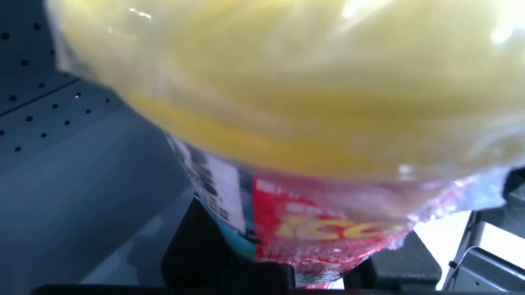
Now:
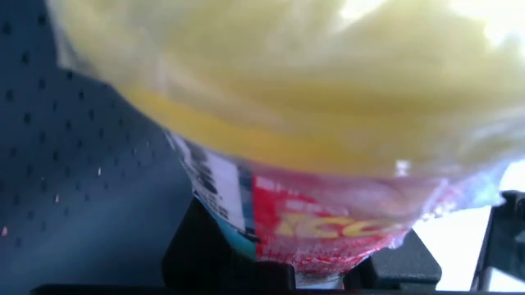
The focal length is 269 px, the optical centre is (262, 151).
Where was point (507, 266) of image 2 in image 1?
[500, 220]
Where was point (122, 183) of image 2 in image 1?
[87, 121]
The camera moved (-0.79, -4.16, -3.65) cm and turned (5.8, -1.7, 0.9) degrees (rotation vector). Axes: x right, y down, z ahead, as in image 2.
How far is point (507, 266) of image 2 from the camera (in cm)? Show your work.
Same point in image 1: (500, 220)
Lens distortion: small
Corrected for the turn = (500, 220) rotated by (-5.8, 1.7, -0.9) degrees = (524, 248)
Shift in y = 248 − 266 = -18 px
Pixels from centre = 248 − 151 = 97 px
Depth = (focal length × move down − pixels from centre × move ahead) ÷ shift = (269 × (-4.16) − 97 × (-3.65)) ÷ (-18) = (-1119.04 − (-354.05)) ÷ (-18) = -764.99 ÷ (-18) = 42.5 cm
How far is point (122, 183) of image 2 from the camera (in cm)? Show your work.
Same point in image 1: (87, 121)
Lens distortion: small
Corrected for the turn = (87, 121) rotated by (-5.8, 1.7, -0.9) degrees = (99, 151)
Shift in y = 151 − 183 = -32 px
Pixels from centre = 151 − 151 = 0 px
Depth = (focal length × move down − pixels from centre × move ahead) ÷ shift = (269 × (-4.16) − 0 × (-3.65)) ÷ (-32) = (-1119.04 − 0) ÷ (-32) = -1119.04 ÷ (-32) = 35.0 cm
